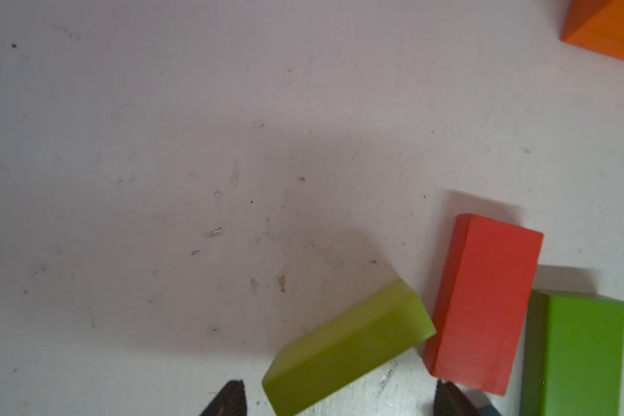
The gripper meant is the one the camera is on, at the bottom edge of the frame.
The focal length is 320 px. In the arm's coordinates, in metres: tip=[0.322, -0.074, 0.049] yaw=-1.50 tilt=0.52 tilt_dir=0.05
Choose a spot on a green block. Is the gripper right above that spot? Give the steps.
Green block: pixel (387, 323)
Where the gripper would land: (336, 377)
Gap right in the image ~ 0.018 m
Gap up in the image ~ 0.018 m
Image right, in the arm's axes = (cos(yaw), sin(yaw)) = (cos(-1.50), sin(-1.50)) = (0.071, -0.997)
Image up, in the arm's axes = (-sin(yaw), cos(yaw)) = (0.997, 0.071)
Move = gap right * image right + gap up * image up = 0.018 * (0.071, -0.997) + 0.018 * (0.997, 0.071) = (0.019, -0.017) m
Goal = tip + move = (0.322, -0.074) + (0.019, -0.017) = (0.341, -0.091) m
Length of the move = sqrt(0.019**2 + (-0.017)**2) = 0.025 m
Lined up (within 0.02 m)? 0.025 >= 0.02, so no
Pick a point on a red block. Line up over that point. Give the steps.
Red block: pixel (493, 253)
Where the gripper would land: (336, 377)
Gap right in the image ~ 0.060 m
Gap up in the image ~ 0.041 m
Image right, in the arm's axes = (cos(yaw), sin(yaw)) = (cos(-1.50), sin(-1.50)) = (0.071, -0.997)
Image up, in the arm's axes = (-sin(yaw), cos(yaw)) = (0.997, 0.071)
Move = gap right * image right + gap up * image up = 0.060 * (0.071, -0.997) + 0.041 * (0.997, 0.071) = (0.045, -0.057) m
Goal = tip + move = (0.322, -0.074) + (0.045, -0.057) = (0.367, -0.131) m
Length of the move = sqrt(0.045**2 + (-0.057)**2) = 0.073 m
Already lined up (within 0.02 m)? 0.073 >= 0.02, so no
